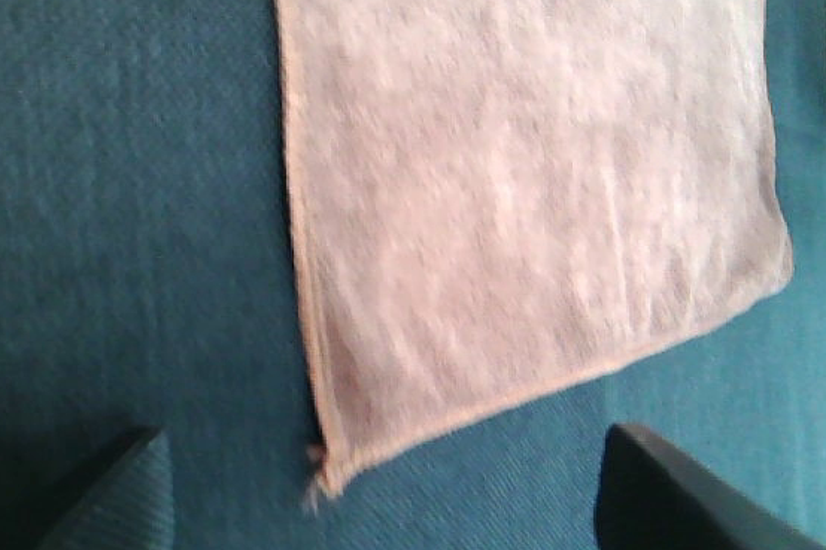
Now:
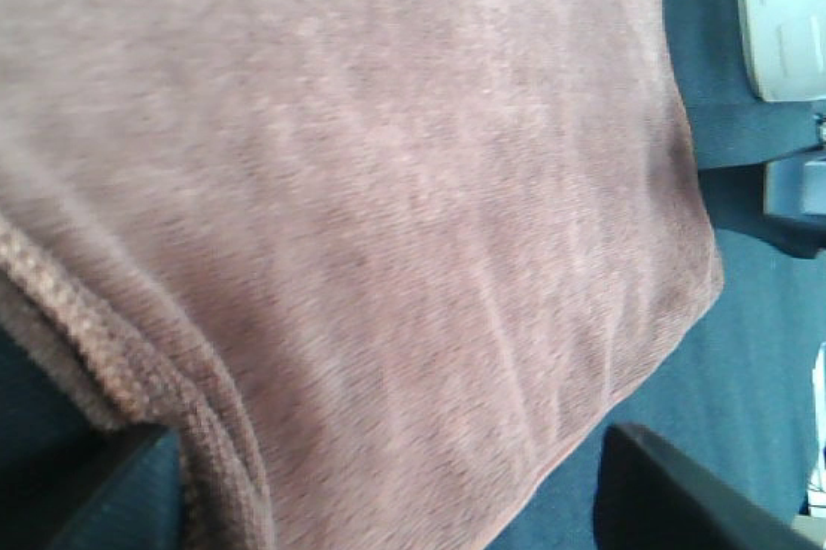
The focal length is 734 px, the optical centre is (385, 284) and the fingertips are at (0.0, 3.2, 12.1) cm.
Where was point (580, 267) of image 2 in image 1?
[678, 210]
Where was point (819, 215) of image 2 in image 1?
out of view
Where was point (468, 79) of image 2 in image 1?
[616, 29]
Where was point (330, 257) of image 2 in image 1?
[516, 114]
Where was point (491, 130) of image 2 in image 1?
[628, 74]
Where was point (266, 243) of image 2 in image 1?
[481, 87]
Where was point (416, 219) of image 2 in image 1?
[571, 115]
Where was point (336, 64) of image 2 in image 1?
out of view
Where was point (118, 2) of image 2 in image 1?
out of view
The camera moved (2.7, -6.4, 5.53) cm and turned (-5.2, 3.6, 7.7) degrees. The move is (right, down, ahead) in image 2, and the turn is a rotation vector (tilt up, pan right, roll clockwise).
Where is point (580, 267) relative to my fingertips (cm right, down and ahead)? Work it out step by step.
Same point in image 1: (678, 210)
Lens distortion: small
With the camera's turn undone = (678, 210) rotated by (5.2, -3.6, -7.7) degrees = (613, 109)
Disparity in y = 109 − 267 = -158 px
Pixels from centre = 109 − 284 = -175 px
Depth = (focal length × move down − pixels from centre × move ahead) / disparity = (734 × (-6.4) − (-175) × 5.53) / (-158) = (-4697.6 − (-967.75)) / (-158) = -3729.85 / (-158) = 23.6 cm
Right of the camera = (x − centre x) × depth / focal length = (580 − 385) × 23.6 / 734 = 6.3 cm
Down from the camera = (y − centre y) × depth / focal length = (267 − 284) × 23.6 / 734 = -0.5 cm
From the fingertips = (right, down, depth) − fingertips = (6.3, -0.5, 23.6) − (0.0, 3.2, 12.1) = (6.3, -3.7, 11.5) cm
Would closing now pinch that exact spot? no
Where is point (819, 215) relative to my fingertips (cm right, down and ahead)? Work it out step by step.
Same point in image 1: out of view, so can't triangulate
Depth by eye ≈ 27.9 cm
Right of the camera ≈ 16.3 cm
Down from the camera ≈ -2.6 cm
From the fingertips = (right, down, depth) − fingertips = (16.3, -2.6, 27.9) − (0.0, 3.2, 12.1) = (16.3, -5.8, 15.8) cm
Would closing now pinch that exact spot? no
